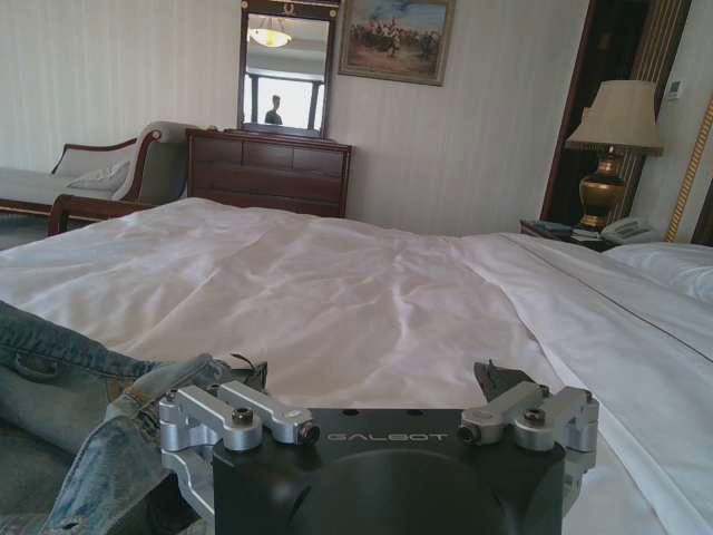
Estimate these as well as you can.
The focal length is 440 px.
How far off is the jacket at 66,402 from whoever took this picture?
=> 0.41 m
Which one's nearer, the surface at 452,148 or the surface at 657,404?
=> the surface at 657,404
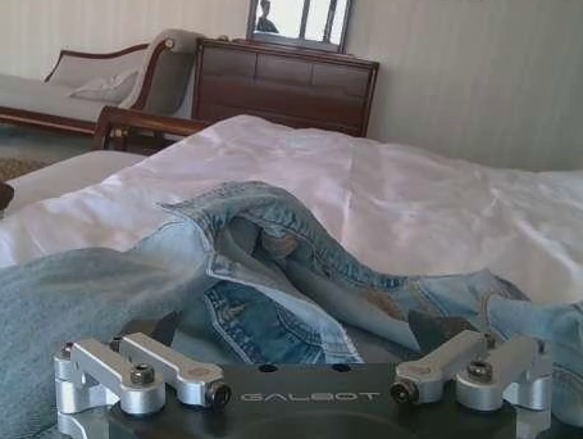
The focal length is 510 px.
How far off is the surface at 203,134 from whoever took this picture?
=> 1.40 m
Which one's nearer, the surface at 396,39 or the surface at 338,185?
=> the surface at 338,185
